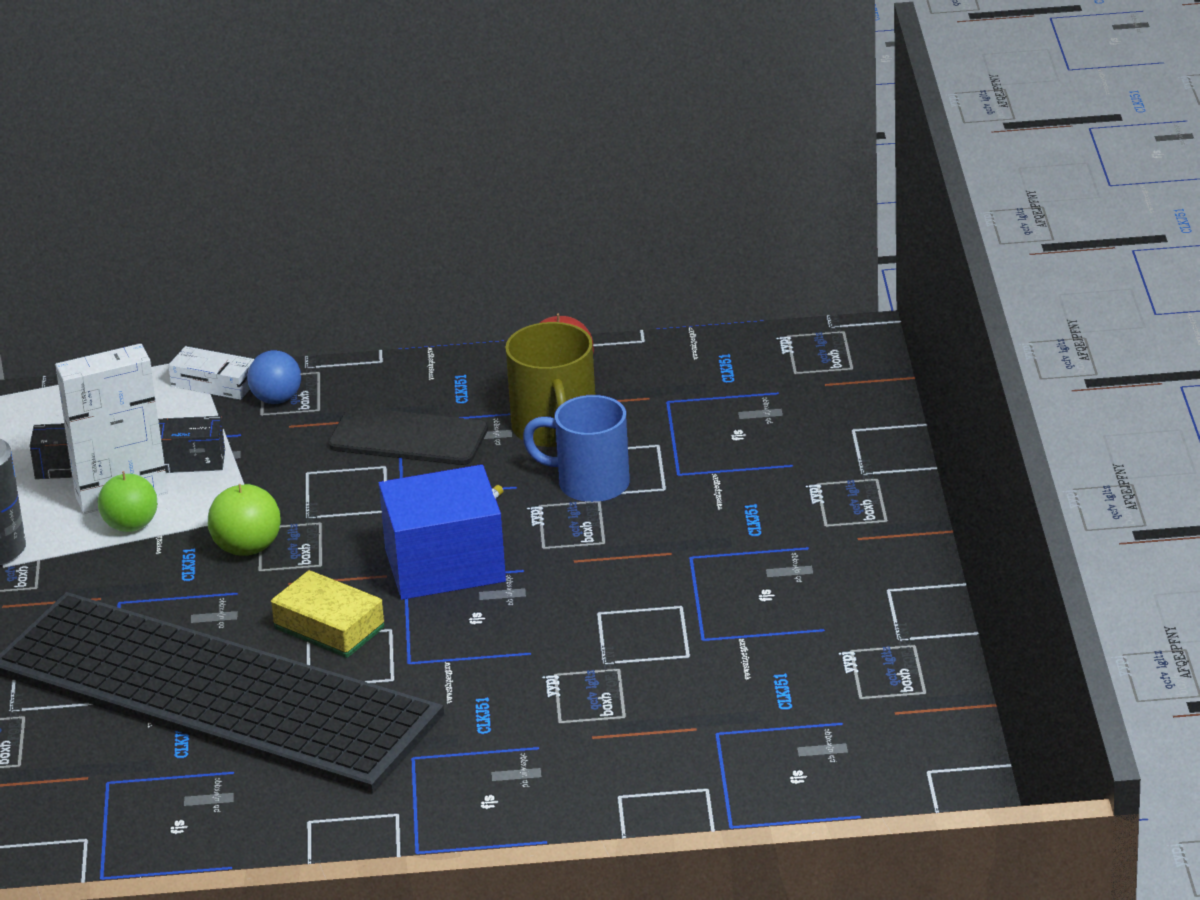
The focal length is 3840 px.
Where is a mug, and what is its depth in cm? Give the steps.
Location: (587, 447)
Endpoints: (573, 399), (578, 499)
Span in the image = sqrt((578 - 573)**2 + (499 - 399)**2) = 100 px
True span ~ 10.3 cm
Distance from the camera = focal length * true span / span in the image = 3840 * 10.3 / 100 = 395.5 cm
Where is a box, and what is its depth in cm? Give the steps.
Location: (442, 532)
Endpoints: (433, 473), (452, 590)
Span in the image = sqrt((452 - 433)**2 + (590 - 473)**2) = 119 px
True span ~ 11.9 cm
Distance from the camera = focal length * true span / span in the image = 3840 * 11.9 / 119 = 384.0 cm
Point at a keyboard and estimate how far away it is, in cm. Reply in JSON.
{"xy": [220, 691], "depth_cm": 364.2}
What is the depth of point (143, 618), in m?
3.746
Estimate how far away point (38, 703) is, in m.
3.669
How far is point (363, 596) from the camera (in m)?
3.727
